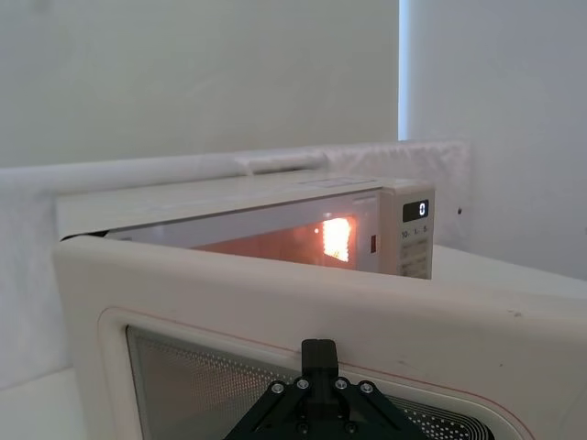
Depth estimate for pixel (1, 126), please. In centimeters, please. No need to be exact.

About 53 cm.

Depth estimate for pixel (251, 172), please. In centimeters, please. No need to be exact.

About 65 cm.

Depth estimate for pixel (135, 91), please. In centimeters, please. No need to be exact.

About 62 cm.

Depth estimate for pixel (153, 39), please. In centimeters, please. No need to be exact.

About 62 cm.

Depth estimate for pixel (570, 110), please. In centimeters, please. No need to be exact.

About 84 cm.

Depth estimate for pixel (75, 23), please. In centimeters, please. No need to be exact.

About 55 cm.

